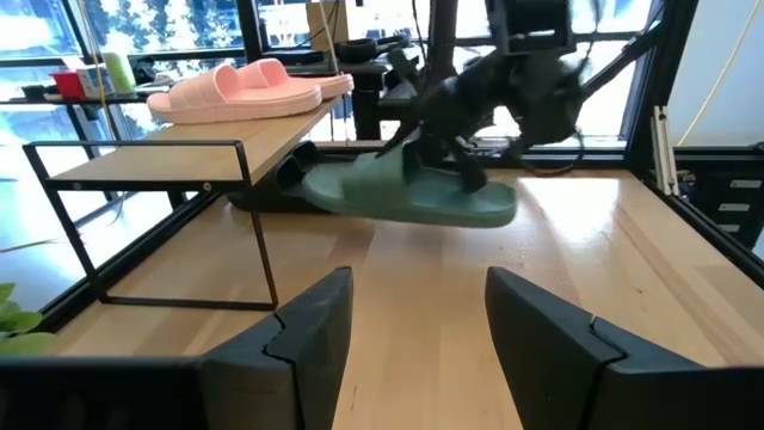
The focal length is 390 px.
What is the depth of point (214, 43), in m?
2.78
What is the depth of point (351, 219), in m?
0.57
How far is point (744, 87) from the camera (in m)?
2.33
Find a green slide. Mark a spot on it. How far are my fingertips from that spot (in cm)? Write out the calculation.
Where the fingertips would meet: pixel (421, 286), depth ≈ 11.0 cm
Green slide: pixel (386, 186), depth ≈ 43.2 cm
Ahead = object depth - fingertip depth = 43.2 - 11.0 = 32.2 cm
Right of the fingertips ≈ -0.9 cm
Down from the fingertips ≈ -5.5 cm
Distance = sqrt(ahead^2 + right^2 + down^2) = sqrt(32.2^2 + (-0.9)^2 + (-5.5)^2) = 32.7 cm
